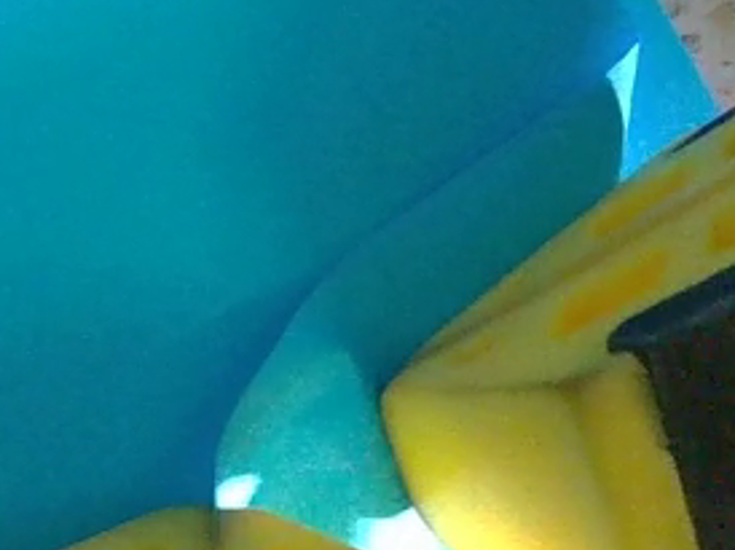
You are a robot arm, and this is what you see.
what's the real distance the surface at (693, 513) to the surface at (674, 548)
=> 0.3 centimeters
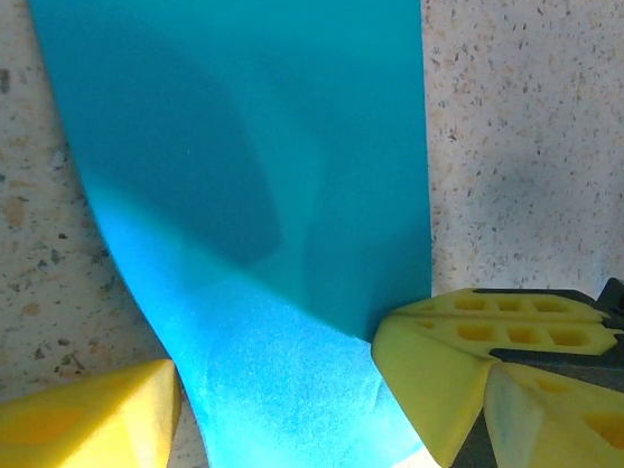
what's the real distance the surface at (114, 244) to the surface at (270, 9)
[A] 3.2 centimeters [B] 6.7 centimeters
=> B
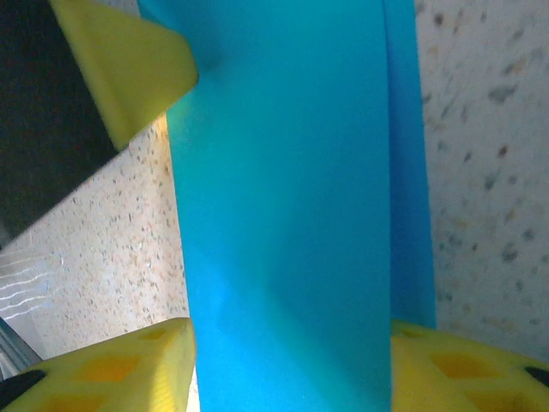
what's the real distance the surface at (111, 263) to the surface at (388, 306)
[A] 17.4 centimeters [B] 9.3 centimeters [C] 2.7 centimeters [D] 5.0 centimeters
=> A
